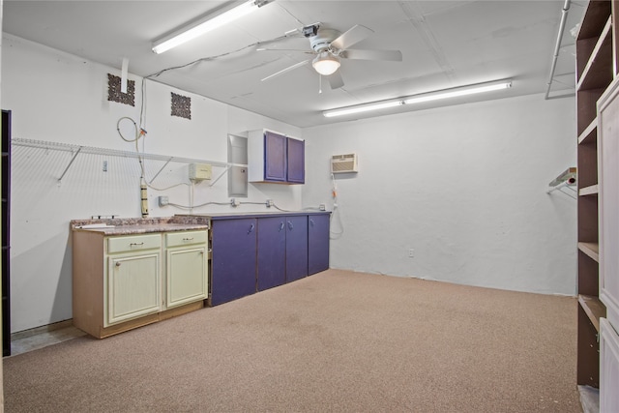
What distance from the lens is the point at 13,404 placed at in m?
1.94

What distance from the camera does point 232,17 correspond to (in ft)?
8.15

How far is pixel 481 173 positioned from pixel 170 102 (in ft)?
13.1

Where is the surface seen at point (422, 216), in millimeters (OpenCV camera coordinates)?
(1621, 139, 5012)

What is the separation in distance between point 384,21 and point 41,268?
11.4ft

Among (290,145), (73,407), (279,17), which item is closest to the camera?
(73,407)

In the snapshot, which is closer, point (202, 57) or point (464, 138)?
point (202, 57)

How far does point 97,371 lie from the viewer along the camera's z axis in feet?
7.55

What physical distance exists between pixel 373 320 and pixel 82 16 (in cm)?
344

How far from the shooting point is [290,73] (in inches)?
142

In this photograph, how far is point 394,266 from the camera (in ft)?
17.2

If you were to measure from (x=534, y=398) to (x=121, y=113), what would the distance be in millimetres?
4115

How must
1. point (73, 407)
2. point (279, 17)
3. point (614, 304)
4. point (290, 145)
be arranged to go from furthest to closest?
point (290, 145) → point (279, 17) → point (73, 407) → point (614, 304)

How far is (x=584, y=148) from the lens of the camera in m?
2.06

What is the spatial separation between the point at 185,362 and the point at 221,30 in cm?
251

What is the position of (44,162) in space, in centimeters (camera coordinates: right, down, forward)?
(-229, -39, 302)

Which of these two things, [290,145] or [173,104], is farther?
[290,145]

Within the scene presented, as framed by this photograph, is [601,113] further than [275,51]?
No

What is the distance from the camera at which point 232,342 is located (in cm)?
275

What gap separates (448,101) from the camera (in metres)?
4.55

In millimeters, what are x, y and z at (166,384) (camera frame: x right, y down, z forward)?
(-883, 1101, 2156)

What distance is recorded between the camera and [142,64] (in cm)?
339

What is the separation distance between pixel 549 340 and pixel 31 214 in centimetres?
440
